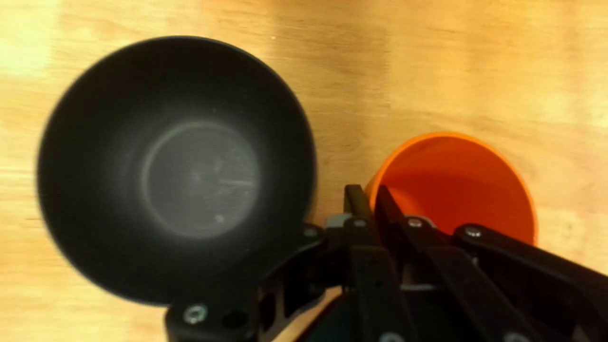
Q1. what depth is pixel <24, 327> at
A1. The depth is 0.269 metres.

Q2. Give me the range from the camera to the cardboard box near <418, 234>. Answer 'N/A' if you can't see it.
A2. N/A

Q3. depth from camera for the tapered orange cup
Answer 'N/A' if you can't see it.
A3. Around 0.191 metres.

Q4. Where in the image can you see the round black bowl? Answer 'N/A' if you can't see it.
A4. <199, 176>

